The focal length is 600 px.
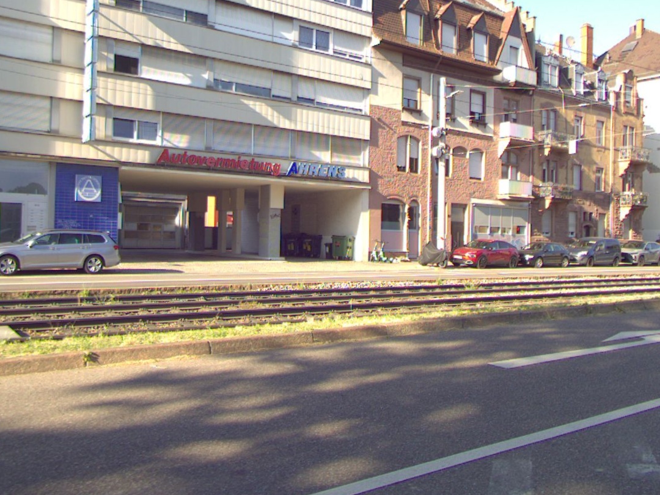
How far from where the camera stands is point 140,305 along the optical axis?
11553 millimetres

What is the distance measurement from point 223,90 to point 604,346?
23.4 m

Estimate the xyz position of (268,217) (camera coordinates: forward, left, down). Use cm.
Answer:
(3187, 331, -153)

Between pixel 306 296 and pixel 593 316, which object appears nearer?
pixel 593 316

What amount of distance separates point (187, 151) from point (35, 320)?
730 inches

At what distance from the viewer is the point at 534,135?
4301cm

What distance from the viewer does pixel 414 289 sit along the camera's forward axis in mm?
16462

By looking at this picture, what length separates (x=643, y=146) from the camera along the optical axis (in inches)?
1976

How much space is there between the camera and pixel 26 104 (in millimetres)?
22776

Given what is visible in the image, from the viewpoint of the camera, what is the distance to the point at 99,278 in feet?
52.4

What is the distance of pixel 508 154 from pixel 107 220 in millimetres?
27710

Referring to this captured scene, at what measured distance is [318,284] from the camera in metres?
16.2

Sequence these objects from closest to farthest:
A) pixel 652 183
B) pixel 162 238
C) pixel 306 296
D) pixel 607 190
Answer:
pixel 306 296 → pixel 162 238 → pixel 607 190 → pixel 652 183

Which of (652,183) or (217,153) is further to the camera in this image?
(652,183)

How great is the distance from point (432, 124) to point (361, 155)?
4188mm

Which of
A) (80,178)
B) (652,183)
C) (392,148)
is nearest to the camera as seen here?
(80,178)

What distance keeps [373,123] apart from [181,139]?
38.6 feet

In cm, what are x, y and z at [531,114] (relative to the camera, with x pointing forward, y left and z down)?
(4290, -1386, -889)

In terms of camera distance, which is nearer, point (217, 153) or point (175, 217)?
point (217, 153)

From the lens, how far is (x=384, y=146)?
34.5 metres

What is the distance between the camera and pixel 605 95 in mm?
48831

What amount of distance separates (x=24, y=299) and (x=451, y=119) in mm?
30805

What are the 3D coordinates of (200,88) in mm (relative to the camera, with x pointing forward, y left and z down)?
(27231, 6008, -7088)
